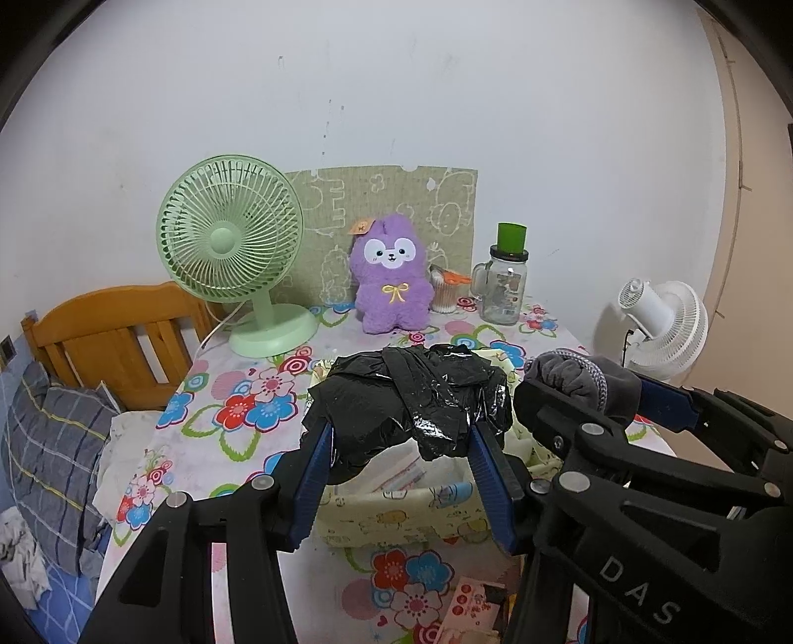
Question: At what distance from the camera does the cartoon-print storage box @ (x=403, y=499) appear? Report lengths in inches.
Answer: 6.8 inches

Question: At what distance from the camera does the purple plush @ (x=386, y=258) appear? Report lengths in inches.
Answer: 20.1 inches

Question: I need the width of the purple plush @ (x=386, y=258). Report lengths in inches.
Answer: 5.0 inches

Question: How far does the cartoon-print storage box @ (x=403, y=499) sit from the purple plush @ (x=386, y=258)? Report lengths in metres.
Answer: 0.419 metres

